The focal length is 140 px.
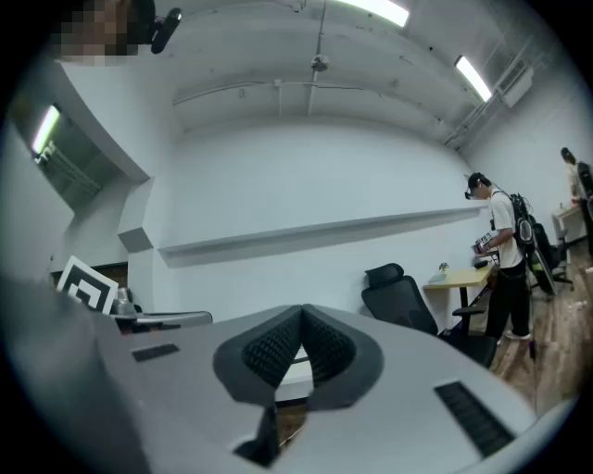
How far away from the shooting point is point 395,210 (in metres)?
1.219

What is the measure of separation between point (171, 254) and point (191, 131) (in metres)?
1.643

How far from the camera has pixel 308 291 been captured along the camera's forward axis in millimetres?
1060

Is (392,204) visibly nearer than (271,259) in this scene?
No

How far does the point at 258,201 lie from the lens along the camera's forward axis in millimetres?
1086

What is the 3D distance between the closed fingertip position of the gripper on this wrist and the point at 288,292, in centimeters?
101.9

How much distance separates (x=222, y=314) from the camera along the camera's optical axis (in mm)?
924

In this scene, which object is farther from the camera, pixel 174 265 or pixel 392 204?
pixel 392 204

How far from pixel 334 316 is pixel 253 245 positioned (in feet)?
3.669

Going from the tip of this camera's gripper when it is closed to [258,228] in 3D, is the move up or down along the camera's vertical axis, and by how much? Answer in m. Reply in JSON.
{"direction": "up", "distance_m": 0.106}

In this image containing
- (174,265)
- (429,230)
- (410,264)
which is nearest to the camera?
(174,265)

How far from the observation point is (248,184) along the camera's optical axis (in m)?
1.132

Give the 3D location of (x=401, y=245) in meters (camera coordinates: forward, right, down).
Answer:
(1.287, 1.071, 0.110)

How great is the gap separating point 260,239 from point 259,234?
0.104 meters

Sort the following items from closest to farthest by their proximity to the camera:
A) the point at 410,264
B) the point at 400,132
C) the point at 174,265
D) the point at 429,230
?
the point at 174,265
the point at 410,264
the point at 429,230
the point at 400,132

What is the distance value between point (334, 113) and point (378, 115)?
814 mm

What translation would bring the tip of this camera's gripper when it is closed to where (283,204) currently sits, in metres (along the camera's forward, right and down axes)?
(0.993, -0.131, -0.304)

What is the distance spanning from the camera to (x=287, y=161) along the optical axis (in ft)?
4.149

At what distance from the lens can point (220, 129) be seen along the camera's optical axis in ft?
4.522

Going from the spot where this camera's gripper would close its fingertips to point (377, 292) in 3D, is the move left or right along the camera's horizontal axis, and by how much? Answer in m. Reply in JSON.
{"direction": "right", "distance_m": 0.599}

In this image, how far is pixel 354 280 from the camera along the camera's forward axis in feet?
3.690

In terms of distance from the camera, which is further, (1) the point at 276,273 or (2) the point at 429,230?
(2) the point at 429,230

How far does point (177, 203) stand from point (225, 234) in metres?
0.624

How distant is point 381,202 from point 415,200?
554mm

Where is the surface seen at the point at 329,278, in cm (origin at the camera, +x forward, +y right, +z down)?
(111.2, 24.0, 35.4)

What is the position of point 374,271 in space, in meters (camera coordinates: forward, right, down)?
(1.067, 0.622, 0.304)

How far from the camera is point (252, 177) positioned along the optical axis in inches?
45.75
